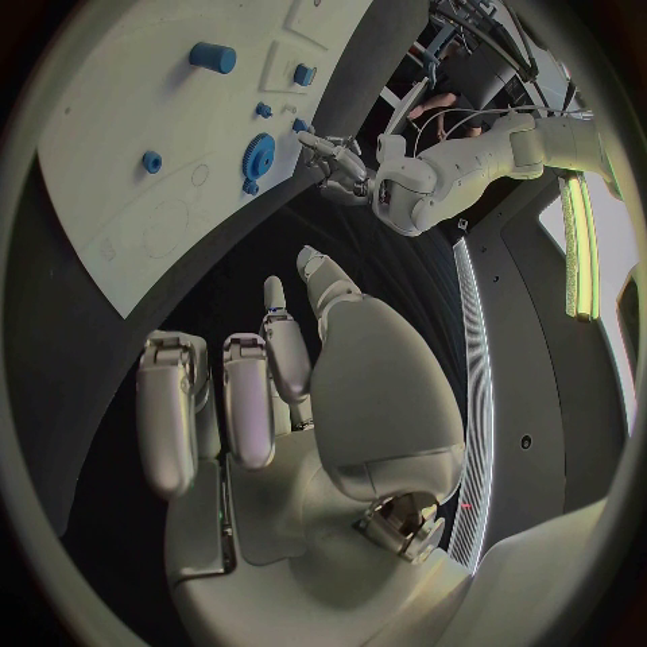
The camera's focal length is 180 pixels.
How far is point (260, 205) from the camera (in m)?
0.350
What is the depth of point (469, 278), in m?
1.711
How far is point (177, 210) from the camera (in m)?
0.156
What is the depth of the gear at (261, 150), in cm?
22.0
